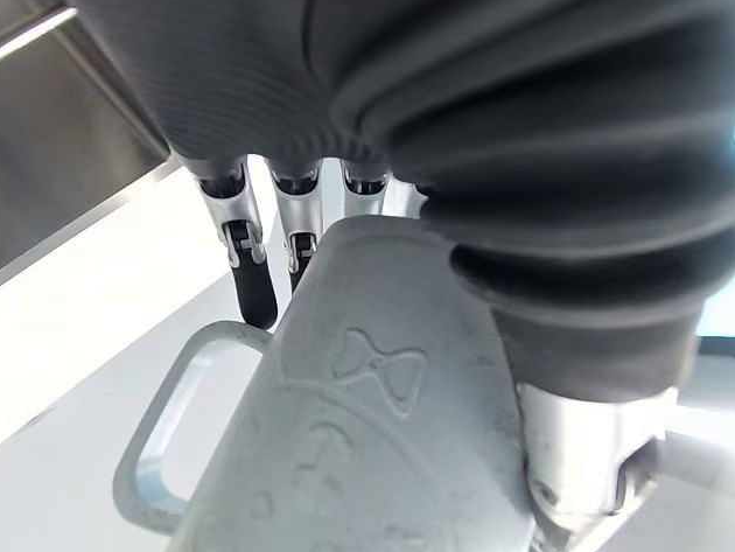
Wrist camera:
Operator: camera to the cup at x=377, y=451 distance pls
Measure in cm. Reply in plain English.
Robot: The range from the camera to the cup at x=377, y=451 is 7 cm.
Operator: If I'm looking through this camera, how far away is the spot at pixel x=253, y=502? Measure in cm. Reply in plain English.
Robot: The spot at pixel x=253, y=502 appears at a camera distance of 7 cm.
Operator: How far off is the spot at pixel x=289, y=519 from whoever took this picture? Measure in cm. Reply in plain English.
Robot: The camera is separated from the spot at pixel x=289, y=519 by 7 cm.
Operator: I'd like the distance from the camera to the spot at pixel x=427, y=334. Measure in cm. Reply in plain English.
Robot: The distance between the lens and the spot at pixel x=427, y=334 is 8 cm.
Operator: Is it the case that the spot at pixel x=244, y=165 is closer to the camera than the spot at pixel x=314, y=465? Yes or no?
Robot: no
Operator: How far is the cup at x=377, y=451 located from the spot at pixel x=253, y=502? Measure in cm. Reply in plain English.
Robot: distance from the cup at x=377, y=451 to the spot at pixel x=253, y=502 is roughly 3 cm
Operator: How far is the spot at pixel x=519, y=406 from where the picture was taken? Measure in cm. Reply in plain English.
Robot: From the viewpoint of this photo, the spot at pixel x=519, y=406 is 7 cm away.
